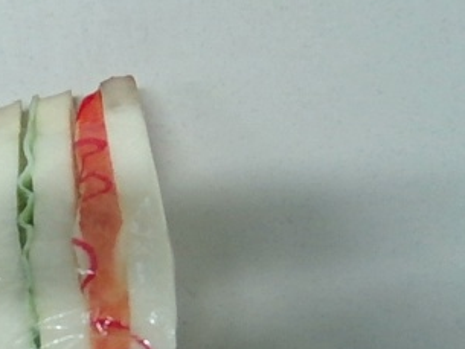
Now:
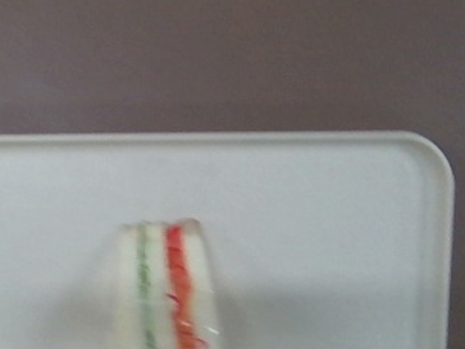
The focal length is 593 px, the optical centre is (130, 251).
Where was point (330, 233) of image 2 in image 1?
[379, 79]
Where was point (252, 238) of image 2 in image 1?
[236, 106]
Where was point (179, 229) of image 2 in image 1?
[98, 100]
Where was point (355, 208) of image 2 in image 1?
[424, 23]
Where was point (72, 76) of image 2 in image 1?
out of view
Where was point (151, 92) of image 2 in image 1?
out of view
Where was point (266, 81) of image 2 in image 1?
out of view
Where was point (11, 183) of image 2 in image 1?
out of view
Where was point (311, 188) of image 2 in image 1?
out of view
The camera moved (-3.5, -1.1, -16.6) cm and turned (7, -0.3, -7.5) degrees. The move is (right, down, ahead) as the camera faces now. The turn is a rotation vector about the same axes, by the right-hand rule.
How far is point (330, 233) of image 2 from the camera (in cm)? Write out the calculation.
Same point in image 1: (379, 79)
Lens distortion: small
Corrected for the turn = (379, 79) rotated by (-7, 0.3, 7.5) degrees = (392, 188)
Shift in x = 392 - 330 = 62 px
Pixels from centre = 392 - 130 = 262 px
Depth = (focal length * move right - pixels from centre * move ahead) / shift = (593 * (-3.5) - 262 * (-16.6)) / 62 = (-2075.5 - (-4349.2)) / 62 = 2273.7 / 62 = 36.7 cm
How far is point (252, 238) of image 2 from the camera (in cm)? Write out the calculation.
Same point in image 1: (236, 106)
Lens distortion: small
Corrected for the turn = (236, 106) rotated by (-7, 0.3, 7.5) degrees = (250, 195)
Shift in y = 195 - 238 = -43 px
Pixels from centre = 195 - 251 = -56 px
Depth = (focal length * move down - pixels from centre * move ahead) / shift = (593 * (-1.1) - (-56) * (-16.6)) / (-43) = (-652.3 - 929.6) / (-43) = -1581.9 / (-43) = 36.8 cm
